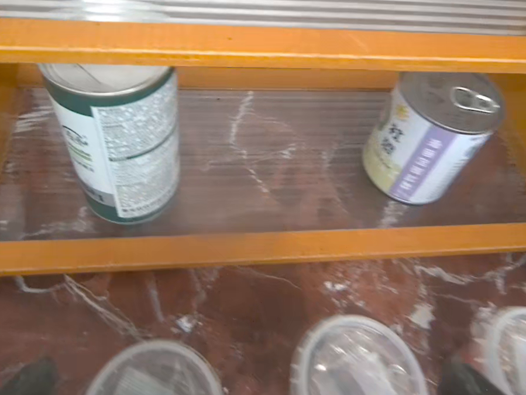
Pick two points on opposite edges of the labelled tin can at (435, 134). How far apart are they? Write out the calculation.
Real size ~ 6.8 cm
Edges: (389, 101), (469, 159)
Apparent size = sqrt((469 - 389)**2 + (159 - 101)**2) = 99 px
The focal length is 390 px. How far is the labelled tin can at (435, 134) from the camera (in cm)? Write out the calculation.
Distance from the camera = focal length * real size / apparent size = 390 * 6.8 / 99 = 26.8 cm
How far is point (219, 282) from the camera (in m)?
0.29
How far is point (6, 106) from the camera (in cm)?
34.0
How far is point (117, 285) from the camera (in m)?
0.28
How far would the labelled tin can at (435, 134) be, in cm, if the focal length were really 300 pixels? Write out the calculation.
Distance from the camera = focal length * real size / apparent size = 300 * 6.8 / 99 = 20.6 cm
